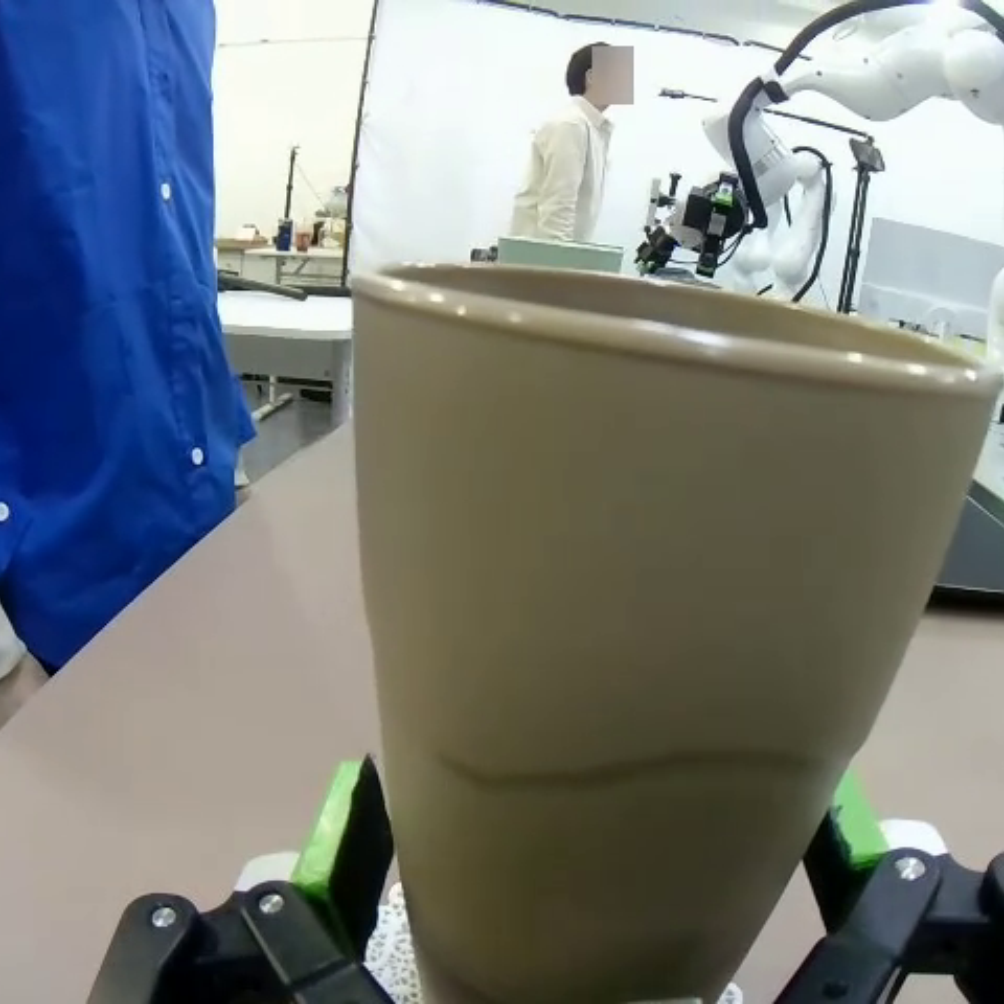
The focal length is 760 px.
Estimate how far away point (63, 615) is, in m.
0.46
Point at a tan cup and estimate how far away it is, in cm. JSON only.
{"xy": [655, 630], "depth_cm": 7.1}
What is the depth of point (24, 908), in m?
0.14
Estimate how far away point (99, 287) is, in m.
0.43
